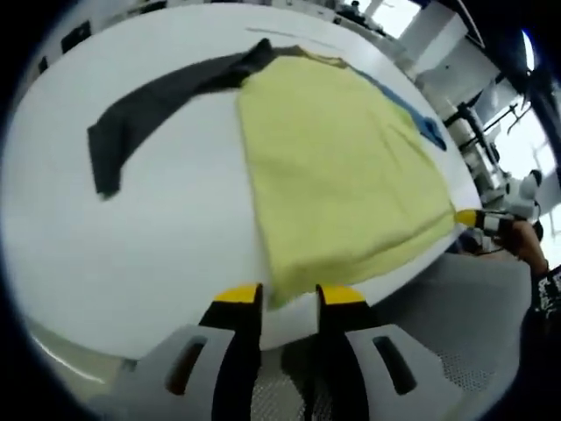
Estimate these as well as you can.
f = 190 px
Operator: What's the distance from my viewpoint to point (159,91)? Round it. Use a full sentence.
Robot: From where the picture was taken, point (159,91) is about 6 inches away.
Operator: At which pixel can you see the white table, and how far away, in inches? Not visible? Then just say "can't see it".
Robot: (158,228), 4 inches
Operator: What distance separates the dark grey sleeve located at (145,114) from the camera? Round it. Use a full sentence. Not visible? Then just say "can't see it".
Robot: Looking through the camera, the dark grey sleeve located at (145,114) is about 5 inches away.
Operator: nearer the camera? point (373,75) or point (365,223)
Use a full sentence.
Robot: Of point (373,75) and point (365,223), the lower depth value goes to point (365,223).
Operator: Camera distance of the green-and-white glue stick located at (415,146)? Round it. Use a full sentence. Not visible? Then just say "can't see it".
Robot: can't see it
